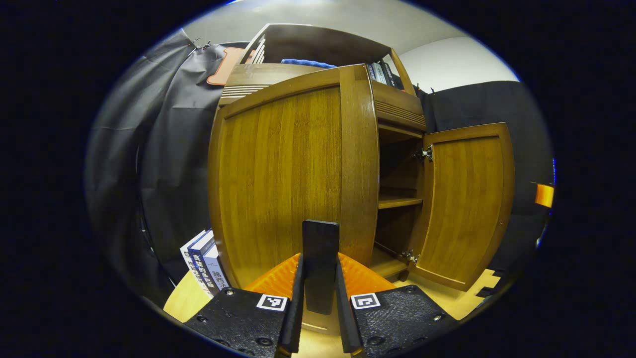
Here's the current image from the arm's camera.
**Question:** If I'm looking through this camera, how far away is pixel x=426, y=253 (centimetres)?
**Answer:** Roughly 33.6 cm.

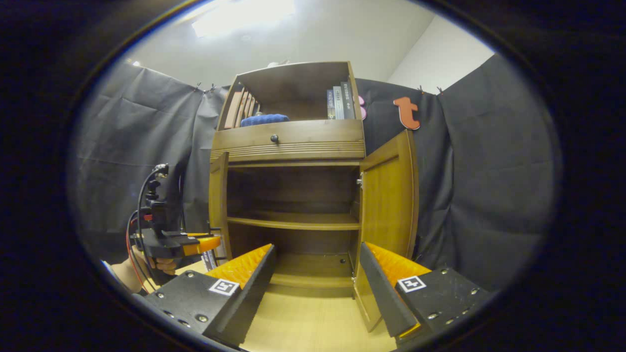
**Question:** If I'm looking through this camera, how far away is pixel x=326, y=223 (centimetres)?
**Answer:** Roughly 51.2 cm.

